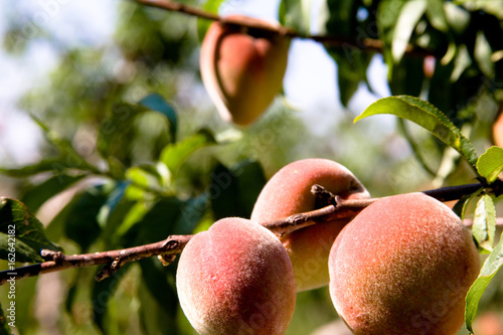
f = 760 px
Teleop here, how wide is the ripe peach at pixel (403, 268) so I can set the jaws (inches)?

2.6 inches

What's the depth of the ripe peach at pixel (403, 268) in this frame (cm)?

32.0 centimetres

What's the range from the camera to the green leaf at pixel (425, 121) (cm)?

35.7 centimetres

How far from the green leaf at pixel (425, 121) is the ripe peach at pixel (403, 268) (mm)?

76 millimetres

